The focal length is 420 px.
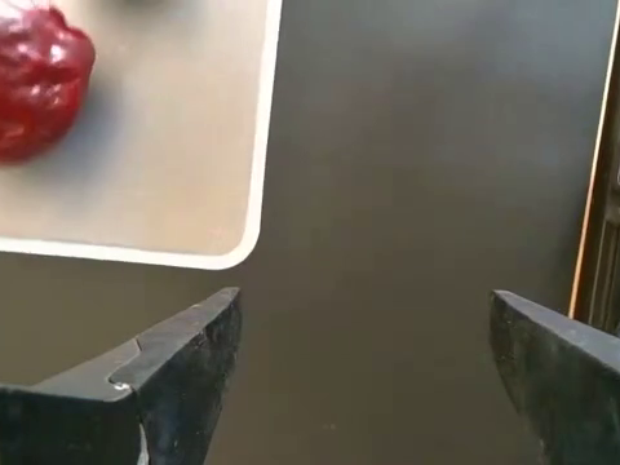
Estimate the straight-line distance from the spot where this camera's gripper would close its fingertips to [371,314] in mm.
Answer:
142

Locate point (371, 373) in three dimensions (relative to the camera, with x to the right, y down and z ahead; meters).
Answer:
(0.036, 0.083, 0.243)

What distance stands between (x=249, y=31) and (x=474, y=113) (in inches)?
5.87

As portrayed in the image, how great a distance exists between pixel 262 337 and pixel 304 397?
0.041m

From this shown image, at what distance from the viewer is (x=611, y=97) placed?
280 mm

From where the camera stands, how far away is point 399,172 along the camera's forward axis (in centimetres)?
25.6

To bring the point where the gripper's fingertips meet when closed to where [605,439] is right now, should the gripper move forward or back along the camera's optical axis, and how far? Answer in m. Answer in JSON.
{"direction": "back", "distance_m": 0.046}

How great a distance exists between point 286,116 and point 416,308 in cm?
13.8

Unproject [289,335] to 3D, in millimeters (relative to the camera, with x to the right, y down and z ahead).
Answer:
(-12, 59, 239)

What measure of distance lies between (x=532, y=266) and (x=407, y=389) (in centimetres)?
11.1

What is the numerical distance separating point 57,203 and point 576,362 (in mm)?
244

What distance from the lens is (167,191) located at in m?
0.235

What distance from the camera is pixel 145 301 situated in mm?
231

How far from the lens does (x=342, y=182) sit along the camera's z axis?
0.251 metres

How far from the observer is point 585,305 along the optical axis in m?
0.263

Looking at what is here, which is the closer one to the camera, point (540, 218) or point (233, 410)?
point (233, 410)

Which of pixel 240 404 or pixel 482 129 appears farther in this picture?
pixel 482 129

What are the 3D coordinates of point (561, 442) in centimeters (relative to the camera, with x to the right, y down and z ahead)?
(4.5, 3.8, 7.4)

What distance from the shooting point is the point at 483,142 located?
26.7cm

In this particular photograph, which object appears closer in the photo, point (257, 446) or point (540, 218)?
point (257, 446)

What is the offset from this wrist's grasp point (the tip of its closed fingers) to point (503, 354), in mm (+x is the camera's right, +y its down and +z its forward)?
(33, 7, -16)

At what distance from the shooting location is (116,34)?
239mm

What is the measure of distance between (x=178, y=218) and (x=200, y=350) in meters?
0.160

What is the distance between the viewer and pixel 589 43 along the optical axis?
0.286m

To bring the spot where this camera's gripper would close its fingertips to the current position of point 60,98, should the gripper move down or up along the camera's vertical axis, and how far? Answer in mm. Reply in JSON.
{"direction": "up", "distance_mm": 81}
